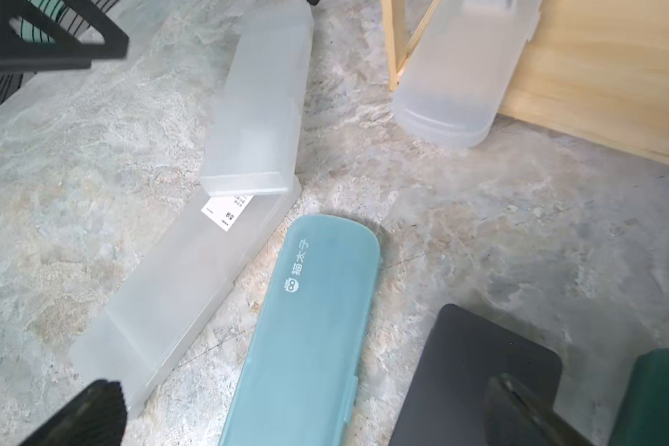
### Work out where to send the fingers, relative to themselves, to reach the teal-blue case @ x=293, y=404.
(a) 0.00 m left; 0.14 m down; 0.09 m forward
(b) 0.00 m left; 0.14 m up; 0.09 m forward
a

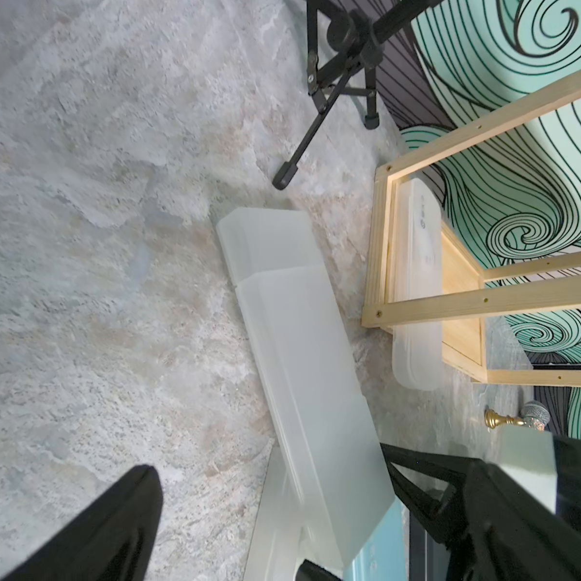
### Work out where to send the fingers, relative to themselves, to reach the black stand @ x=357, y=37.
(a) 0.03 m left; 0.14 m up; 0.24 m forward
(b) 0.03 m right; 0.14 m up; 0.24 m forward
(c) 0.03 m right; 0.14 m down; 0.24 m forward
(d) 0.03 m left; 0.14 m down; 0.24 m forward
b

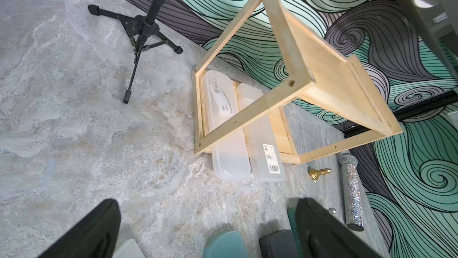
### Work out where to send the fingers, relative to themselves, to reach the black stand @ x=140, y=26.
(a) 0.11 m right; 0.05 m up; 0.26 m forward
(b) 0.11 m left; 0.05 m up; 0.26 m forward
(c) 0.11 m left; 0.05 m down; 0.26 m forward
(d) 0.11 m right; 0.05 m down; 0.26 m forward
b

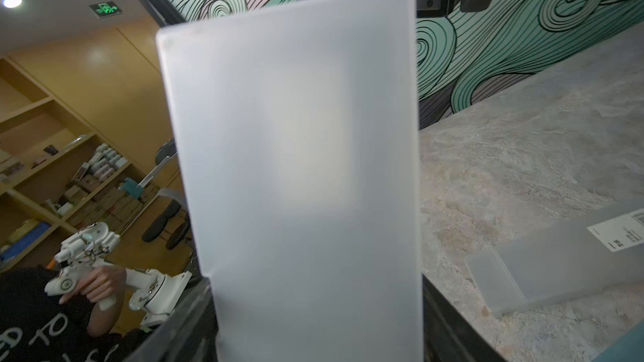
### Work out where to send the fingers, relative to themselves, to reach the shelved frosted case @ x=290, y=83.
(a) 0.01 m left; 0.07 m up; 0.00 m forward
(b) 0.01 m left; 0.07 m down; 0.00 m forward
a

